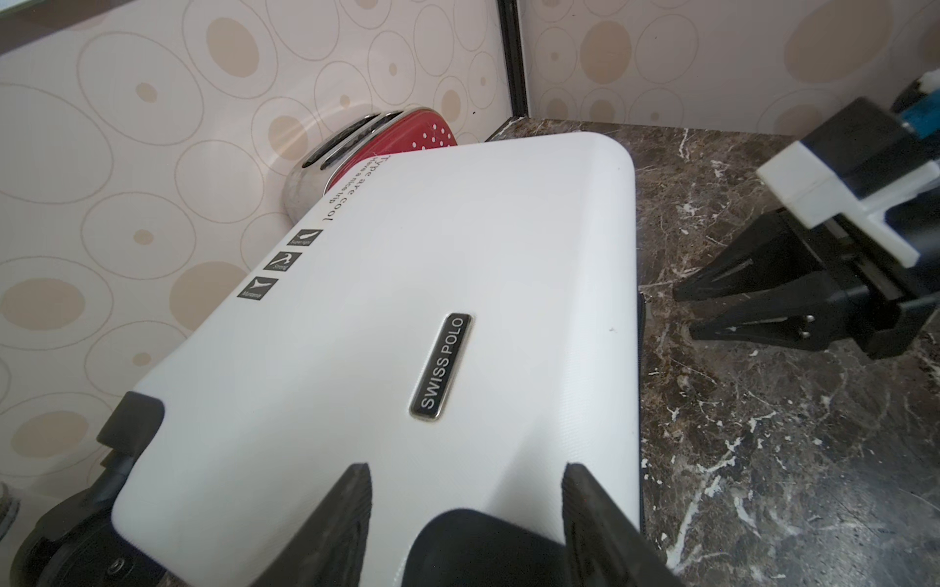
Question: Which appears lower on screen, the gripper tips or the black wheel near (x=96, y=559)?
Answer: the black wheel near (x=96, y=559)

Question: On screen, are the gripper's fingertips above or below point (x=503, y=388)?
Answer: below

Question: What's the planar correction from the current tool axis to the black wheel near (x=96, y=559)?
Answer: 0.187 meters left, then 0.100 meters down

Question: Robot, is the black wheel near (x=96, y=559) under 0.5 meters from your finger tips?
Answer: yep

